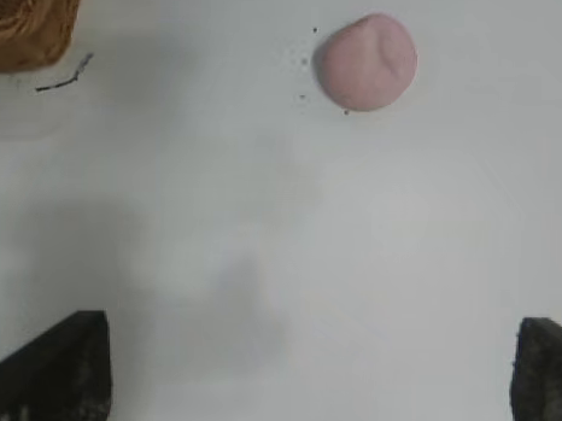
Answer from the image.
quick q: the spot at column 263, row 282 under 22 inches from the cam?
yes
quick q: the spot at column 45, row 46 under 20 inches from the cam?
yes
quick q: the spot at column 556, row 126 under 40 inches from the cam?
yes
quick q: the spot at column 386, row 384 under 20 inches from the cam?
yes
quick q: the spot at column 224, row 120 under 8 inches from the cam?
no
